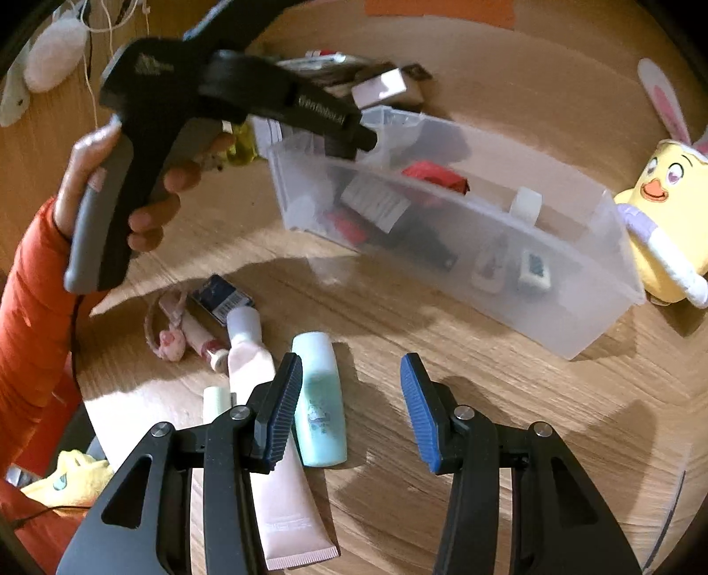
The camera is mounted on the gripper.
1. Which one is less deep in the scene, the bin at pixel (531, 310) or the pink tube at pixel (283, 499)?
The pink tube
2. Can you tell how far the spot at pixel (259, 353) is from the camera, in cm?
14.1 centimeters
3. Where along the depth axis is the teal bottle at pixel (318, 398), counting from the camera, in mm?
125 millimeters
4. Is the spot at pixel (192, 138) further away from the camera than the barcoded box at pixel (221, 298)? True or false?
False
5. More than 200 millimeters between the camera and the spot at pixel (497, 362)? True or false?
False
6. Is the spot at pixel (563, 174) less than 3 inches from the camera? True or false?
False
